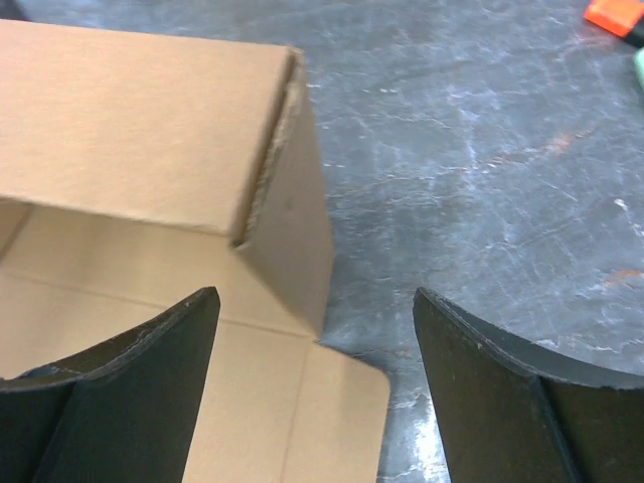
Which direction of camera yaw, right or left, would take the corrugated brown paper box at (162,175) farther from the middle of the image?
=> Right
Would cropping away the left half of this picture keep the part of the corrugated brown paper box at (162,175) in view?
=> No
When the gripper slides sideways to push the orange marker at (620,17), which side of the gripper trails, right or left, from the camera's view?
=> Left
